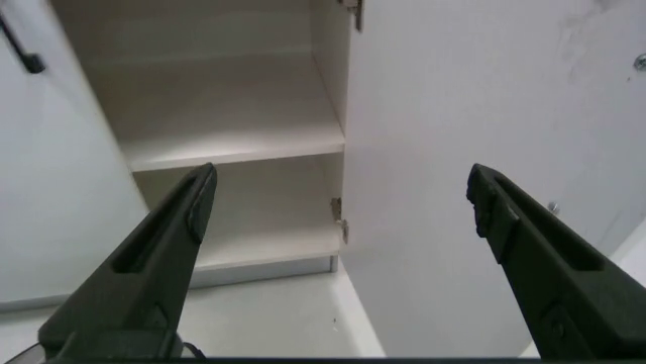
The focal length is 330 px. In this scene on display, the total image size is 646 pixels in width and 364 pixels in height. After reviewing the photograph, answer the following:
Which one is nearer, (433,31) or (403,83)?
(433,31)

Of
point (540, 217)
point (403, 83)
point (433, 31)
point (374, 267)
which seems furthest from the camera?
point (374, 267)

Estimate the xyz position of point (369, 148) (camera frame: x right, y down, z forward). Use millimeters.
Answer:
(73, -52, 469)

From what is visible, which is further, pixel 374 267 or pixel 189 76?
pixel 189 76

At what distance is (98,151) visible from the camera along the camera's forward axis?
19.71 inches

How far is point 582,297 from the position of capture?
6.8 cm

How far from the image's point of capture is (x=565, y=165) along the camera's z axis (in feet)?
0.620

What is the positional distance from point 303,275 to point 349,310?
0.479ft

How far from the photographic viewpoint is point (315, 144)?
1.876ft

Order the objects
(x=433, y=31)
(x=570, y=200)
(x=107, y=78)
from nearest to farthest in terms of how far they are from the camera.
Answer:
(x=570, y=200), (x=433, y=31), (x=107, y=78)

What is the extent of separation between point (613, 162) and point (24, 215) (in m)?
0.760

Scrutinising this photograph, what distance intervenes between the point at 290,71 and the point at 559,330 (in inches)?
31.04

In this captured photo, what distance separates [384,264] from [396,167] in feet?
0.573

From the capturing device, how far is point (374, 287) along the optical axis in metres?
0.566

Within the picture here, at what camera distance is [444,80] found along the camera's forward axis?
280 mm

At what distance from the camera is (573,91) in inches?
6.93

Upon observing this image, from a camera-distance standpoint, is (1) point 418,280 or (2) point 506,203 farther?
(1) point 418,280

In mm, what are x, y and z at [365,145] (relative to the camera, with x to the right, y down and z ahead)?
(70, -58, 484)

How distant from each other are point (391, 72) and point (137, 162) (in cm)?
42.0

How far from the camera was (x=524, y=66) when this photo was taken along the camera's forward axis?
0.202 meters

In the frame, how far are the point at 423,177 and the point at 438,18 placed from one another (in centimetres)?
15.0

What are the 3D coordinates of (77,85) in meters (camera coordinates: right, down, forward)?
(-0.319, -0.132, 0.436)

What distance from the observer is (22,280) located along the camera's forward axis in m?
0.659
